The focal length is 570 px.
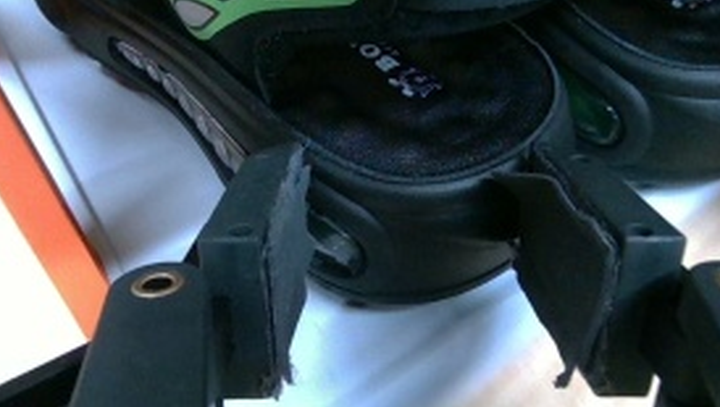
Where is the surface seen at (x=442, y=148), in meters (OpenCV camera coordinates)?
(0.014, -0.009, 0.097)

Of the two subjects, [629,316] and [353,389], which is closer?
[629,316]

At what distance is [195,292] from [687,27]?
0.120 metres

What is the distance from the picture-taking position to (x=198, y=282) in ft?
0.233

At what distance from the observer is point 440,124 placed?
10.1cm

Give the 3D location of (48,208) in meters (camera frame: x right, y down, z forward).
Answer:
(-0.048, 0.001, 0.089)

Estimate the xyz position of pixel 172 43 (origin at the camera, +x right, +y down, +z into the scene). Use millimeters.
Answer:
(-37, -32, 114)

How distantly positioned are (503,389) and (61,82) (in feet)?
0.443

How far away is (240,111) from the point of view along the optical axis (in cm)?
10.6

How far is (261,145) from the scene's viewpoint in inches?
4.09

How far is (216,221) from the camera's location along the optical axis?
7.7 centimetres

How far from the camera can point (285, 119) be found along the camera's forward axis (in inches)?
3.99

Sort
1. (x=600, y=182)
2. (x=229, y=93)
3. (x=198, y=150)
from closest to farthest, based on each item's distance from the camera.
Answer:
(x=600, y=182)
(x=229, y=93)
(x=198, y=150)

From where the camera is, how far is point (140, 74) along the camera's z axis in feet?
0.468

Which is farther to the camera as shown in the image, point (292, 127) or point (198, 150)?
point (198, 150)

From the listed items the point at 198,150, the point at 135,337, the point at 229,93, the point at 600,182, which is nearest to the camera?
the point at 135,337

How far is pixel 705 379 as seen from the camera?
6.2cm

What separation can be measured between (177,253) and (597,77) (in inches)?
3.99

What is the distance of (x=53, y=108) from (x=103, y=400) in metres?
0.116

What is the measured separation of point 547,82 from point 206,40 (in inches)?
2.56

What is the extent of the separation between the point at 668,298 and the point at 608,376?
0.047ft

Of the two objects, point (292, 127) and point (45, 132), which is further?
point (45, 132)

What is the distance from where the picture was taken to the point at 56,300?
129 millimetres
